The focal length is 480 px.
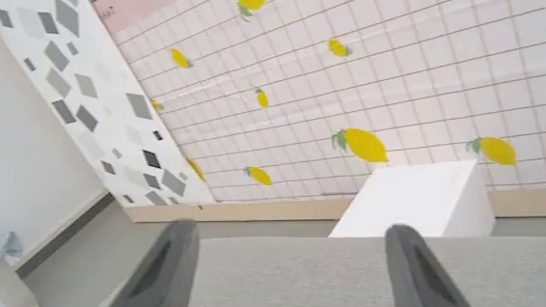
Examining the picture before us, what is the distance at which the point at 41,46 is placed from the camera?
4.785 feet

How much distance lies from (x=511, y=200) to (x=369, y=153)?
28.6cm

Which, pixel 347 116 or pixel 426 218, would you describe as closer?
pixel 426 218

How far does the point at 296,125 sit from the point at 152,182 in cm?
68.6

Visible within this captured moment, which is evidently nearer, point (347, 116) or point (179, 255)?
point (179, 255)

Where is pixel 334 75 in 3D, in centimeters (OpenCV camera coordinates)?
(12.2, -15.1, 95.1)

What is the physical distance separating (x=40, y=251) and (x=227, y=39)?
1.324 m

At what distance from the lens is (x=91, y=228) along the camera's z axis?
204.3 cm

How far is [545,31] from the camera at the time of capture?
0.707 metres

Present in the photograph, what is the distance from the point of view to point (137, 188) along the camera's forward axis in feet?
5.436

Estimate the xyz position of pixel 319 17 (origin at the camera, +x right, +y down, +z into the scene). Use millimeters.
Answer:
(87, -247, 897)

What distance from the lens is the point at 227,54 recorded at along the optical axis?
3.509 feet

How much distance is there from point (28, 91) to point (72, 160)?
1.032ft

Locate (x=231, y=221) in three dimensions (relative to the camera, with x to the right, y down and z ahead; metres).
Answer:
(-0.127, 0.212, 1.460)

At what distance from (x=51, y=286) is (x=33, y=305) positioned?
0.546 feet

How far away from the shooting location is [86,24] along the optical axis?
1283mm

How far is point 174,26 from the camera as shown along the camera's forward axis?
1.107 metres

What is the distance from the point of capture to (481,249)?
363 millimetres

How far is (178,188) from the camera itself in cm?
151.0

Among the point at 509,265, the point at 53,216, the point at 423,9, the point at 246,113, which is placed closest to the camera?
the point at 509,265

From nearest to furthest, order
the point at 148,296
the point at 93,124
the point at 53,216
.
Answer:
the point at 148,296 → the point at 93,124 → the point at 53,216

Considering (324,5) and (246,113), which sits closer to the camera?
(324,5)

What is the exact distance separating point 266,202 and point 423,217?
0.568 metres
